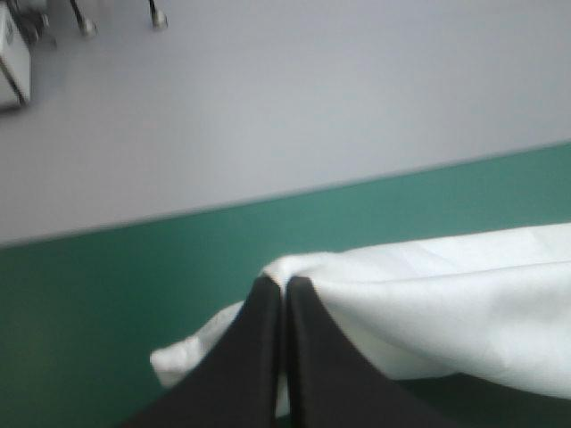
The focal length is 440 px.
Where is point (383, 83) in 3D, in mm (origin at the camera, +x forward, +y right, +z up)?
(1858, 423, 458)

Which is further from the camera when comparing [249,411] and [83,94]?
[83,94]

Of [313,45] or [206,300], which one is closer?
[206,300]

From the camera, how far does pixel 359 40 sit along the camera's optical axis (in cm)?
208.6

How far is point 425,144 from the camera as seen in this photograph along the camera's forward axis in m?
1.611

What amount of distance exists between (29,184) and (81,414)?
1.462m

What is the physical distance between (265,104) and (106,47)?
0.927m

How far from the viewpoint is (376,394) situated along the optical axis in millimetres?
66

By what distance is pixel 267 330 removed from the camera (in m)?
0.088

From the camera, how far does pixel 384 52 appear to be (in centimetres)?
200.9

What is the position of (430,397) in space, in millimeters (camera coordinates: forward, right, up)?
(336, 112, -155)

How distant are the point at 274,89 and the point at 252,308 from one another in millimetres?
1828

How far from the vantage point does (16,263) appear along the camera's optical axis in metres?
0.418

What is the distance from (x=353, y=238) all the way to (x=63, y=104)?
1804 mm

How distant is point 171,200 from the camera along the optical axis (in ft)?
4.936

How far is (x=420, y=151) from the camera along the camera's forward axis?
1592 millimetres

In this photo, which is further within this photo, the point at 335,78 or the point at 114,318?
the point at 335,78
